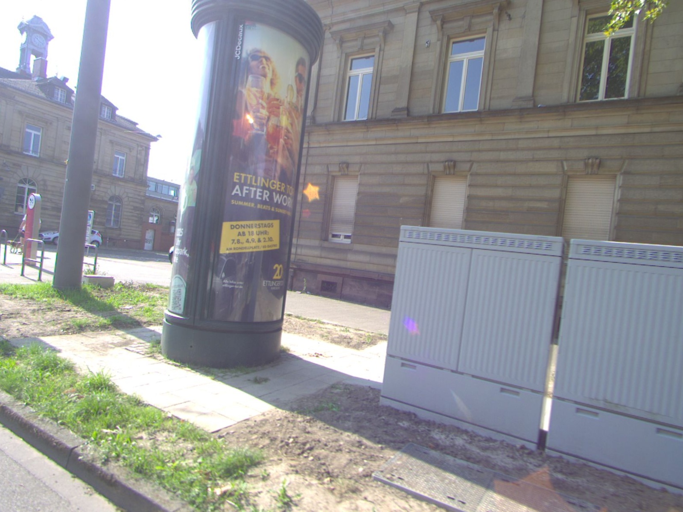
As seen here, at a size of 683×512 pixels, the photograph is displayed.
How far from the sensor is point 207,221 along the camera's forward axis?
4.92 meters

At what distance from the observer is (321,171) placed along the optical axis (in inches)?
554

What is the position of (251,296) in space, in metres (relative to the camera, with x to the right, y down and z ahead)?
(-1.08, 0.47, 5.03)

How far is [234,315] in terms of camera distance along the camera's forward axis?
195 inches

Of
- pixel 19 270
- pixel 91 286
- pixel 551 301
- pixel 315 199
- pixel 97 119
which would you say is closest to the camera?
pixel 551 301

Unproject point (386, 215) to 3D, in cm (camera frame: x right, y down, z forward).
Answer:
(135, -116, 1272)

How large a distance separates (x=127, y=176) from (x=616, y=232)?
39.1m

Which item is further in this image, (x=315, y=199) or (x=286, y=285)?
(x=315, y=199)

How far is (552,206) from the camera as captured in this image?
33.9 ft

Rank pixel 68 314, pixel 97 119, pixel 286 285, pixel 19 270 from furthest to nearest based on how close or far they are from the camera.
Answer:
1. pixel 19 270
2. pixel 97 119
3. pixel 68 314
4. pixel 286 285

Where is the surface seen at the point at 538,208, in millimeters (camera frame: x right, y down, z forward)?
(4927, -1147, 10521)

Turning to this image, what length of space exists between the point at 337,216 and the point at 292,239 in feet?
27.5

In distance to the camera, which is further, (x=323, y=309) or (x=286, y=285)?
(x=323, y=309)

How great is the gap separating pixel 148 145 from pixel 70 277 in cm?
3575

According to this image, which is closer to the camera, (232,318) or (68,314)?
(232,318)

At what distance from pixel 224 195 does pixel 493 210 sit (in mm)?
8156

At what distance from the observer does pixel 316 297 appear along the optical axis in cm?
1277

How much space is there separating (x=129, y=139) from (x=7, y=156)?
952 centimetres

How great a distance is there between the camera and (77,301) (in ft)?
24.6

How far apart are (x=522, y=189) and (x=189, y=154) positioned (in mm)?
8539

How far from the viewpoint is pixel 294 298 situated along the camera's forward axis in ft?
39.1

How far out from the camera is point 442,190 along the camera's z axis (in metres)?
12.2

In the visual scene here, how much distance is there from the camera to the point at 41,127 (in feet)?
107
